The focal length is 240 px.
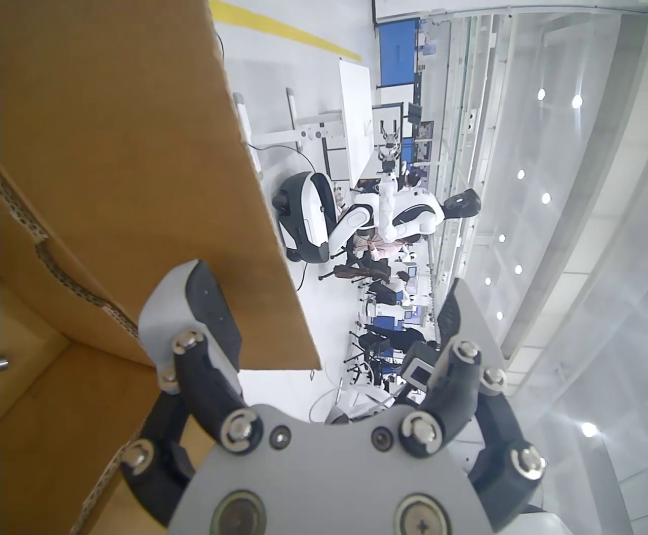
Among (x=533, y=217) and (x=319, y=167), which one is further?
(x=533, y=217)

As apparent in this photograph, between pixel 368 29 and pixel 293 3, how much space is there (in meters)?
3.48

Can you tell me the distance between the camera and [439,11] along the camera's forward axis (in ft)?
13.68

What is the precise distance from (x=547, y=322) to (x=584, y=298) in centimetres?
93.1

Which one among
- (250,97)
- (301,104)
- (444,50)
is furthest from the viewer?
(444,50)

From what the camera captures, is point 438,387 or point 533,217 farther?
point 533,217

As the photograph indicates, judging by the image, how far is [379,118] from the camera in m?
2.34

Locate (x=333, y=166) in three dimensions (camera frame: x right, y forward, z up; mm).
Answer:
(32, 2882, 1199)

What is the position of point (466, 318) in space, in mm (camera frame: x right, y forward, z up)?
(53, 94, -20)

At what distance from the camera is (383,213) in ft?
4.90

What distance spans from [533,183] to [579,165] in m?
1.22

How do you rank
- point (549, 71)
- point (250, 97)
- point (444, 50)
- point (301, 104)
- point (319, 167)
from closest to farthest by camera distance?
point (250, 97) < point (301, 104) < point (319, 167) < point (549, 71) < point (444, 50)

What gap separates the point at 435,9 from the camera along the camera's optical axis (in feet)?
13.69

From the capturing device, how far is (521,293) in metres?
5.46

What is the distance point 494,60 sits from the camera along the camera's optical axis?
4632mm

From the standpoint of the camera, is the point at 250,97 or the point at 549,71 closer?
the point at 250,97

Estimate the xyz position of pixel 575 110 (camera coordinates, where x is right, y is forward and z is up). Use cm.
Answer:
(414.7, 365.4, 265.9)

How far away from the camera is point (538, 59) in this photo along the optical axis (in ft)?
13.82

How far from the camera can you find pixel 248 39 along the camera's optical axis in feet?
4.64

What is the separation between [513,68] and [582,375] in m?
6.25

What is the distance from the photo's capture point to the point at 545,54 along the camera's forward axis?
4021 millimetres

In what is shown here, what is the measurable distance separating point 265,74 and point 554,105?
5.53m
